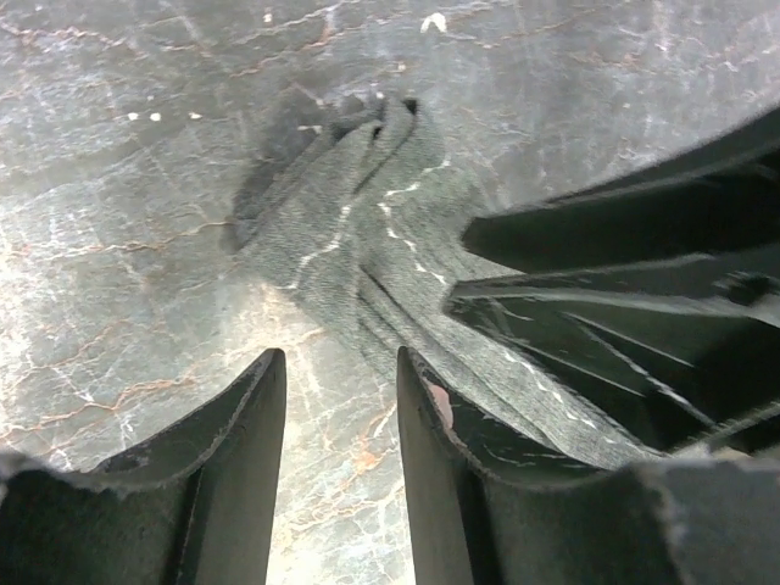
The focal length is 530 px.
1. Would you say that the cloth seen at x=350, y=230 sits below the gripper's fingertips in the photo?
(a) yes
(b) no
b
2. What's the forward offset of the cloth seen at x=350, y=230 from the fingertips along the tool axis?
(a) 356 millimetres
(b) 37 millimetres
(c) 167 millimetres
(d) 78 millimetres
d
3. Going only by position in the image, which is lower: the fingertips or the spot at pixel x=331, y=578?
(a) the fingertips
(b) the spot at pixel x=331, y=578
b
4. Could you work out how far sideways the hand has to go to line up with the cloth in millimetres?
4 millimetres to the right
